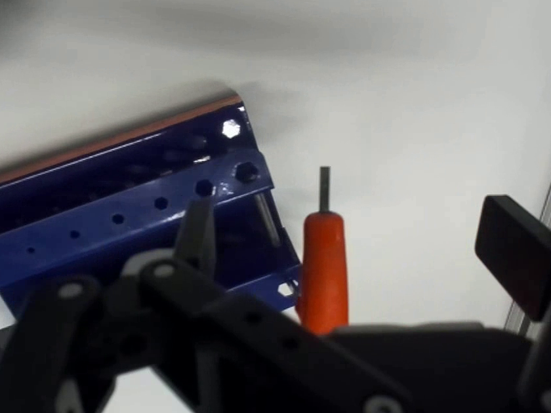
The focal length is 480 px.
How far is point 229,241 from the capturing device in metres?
0.31

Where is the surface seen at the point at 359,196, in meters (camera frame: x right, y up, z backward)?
(0.062, 0.007, -0.352)

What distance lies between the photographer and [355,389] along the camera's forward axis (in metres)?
0.07

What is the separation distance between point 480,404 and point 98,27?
30.3 cm

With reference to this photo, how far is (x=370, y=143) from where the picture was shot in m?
0.34

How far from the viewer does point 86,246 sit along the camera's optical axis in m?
0.25

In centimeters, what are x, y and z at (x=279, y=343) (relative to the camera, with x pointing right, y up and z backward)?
(0.1, -2.3, -8.2)

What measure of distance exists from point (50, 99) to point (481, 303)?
358 millimetres

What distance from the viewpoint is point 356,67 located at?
0.33 m

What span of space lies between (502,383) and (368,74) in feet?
0.92

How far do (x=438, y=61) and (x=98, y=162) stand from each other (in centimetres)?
23.8

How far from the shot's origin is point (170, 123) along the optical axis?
0.30 metres

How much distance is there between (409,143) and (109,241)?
8.53 inches

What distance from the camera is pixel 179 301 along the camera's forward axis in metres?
0.10

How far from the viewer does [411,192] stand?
358 mm

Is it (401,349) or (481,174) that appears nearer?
(401,349)

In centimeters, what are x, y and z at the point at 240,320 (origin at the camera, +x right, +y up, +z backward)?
(-0.6, -2.1, -8.7)

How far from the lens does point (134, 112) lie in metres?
0.32

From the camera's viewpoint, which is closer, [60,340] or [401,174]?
[60,340]

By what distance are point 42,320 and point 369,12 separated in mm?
294

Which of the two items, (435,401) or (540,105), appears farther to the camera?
(540,105)
